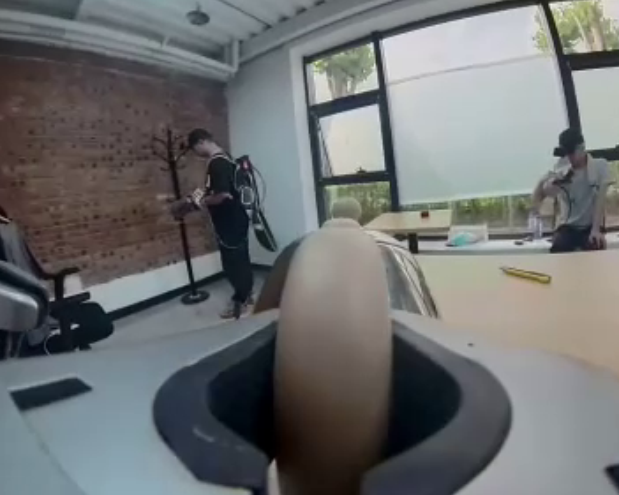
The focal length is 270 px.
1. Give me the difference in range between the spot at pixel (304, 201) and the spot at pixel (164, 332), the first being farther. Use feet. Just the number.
2.3
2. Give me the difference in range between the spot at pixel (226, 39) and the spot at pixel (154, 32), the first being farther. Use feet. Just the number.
1.3
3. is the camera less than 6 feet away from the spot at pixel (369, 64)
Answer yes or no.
No
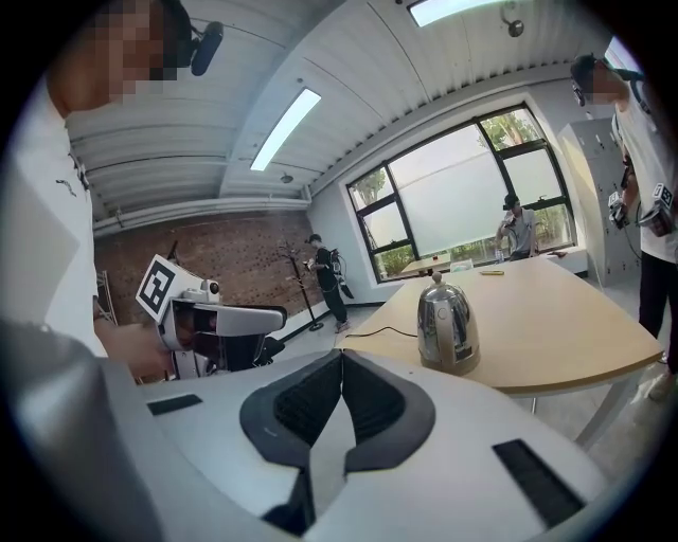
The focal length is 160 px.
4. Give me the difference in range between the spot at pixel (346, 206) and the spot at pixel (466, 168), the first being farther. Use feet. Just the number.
4.0
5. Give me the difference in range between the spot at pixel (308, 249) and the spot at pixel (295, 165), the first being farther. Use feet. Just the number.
3.6
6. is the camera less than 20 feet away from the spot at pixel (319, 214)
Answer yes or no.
Yes
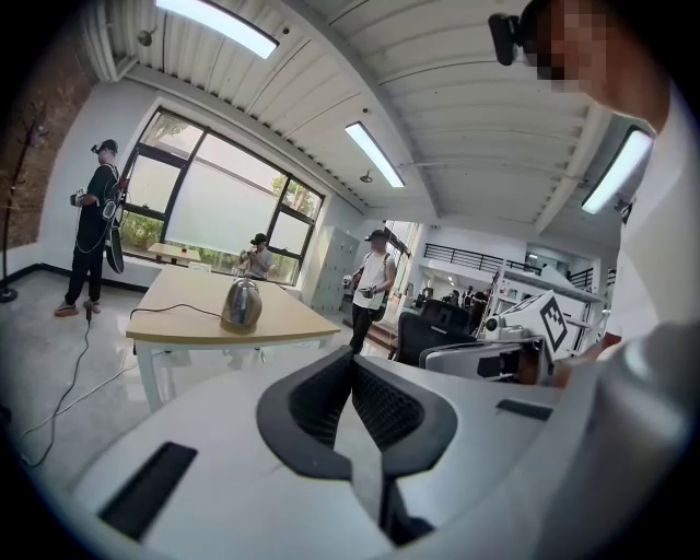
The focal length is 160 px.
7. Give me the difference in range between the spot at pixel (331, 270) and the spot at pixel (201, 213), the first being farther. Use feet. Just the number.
4.7
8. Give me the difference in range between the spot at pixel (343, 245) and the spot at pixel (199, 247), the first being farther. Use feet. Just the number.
4.5
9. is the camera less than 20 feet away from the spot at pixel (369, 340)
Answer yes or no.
Yes
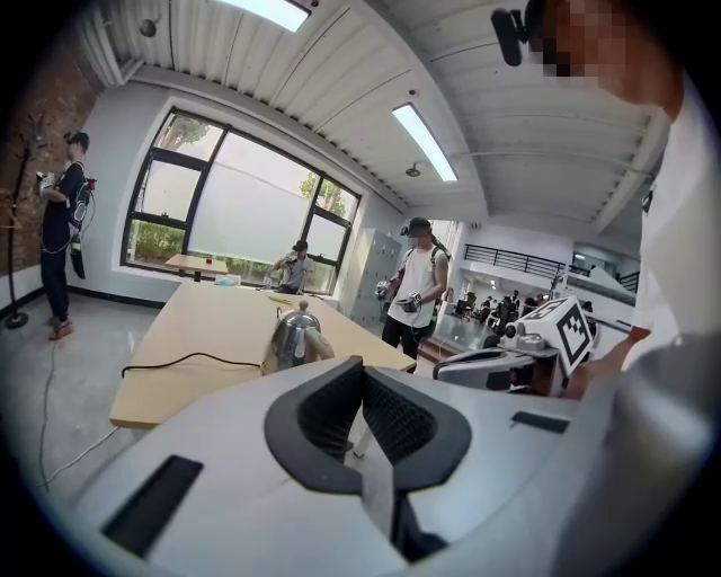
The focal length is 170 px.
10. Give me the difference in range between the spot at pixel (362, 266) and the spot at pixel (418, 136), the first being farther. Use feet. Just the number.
5.6
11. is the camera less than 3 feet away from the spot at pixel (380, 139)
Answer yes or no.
No
